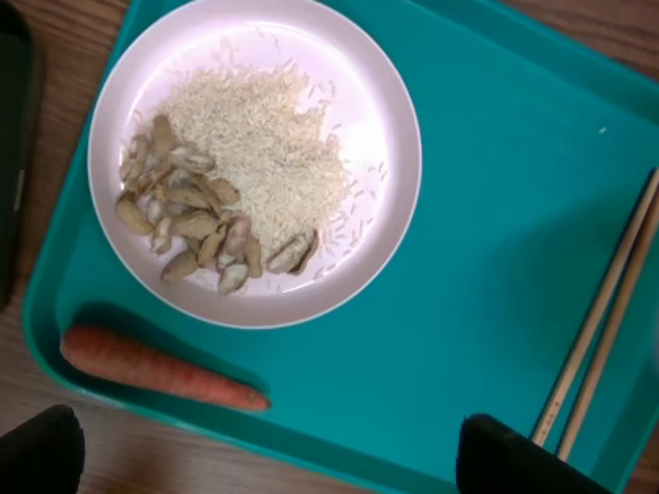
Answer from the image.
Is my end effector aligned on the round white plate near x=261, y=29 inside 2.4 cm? No
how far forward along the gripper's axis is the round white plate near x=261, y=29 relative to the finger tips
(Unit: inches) 9.5 in
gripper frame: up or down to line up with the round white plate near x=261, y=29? Up
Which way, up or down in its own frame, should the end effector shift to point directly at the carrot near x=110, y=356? Down
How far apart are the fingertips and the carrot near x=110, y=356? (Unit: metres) 0.213 m
